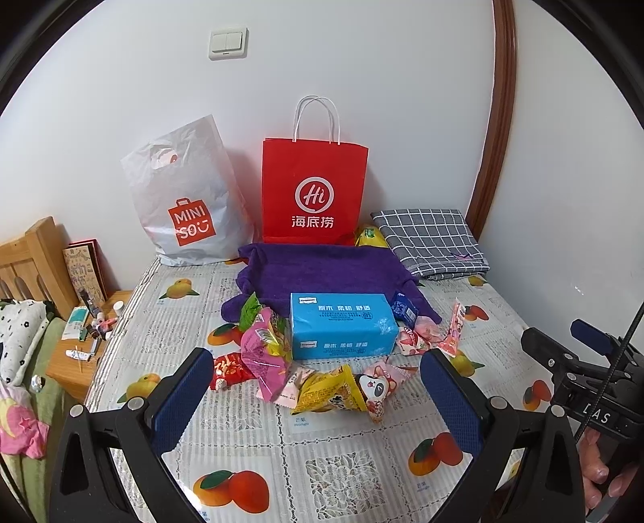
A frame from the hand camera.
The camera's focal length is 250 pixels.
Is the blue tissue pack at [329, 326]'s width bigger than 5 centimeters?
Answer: yes
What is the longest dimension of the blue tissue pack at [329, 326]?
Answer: Roughly 15.2 centimeters.
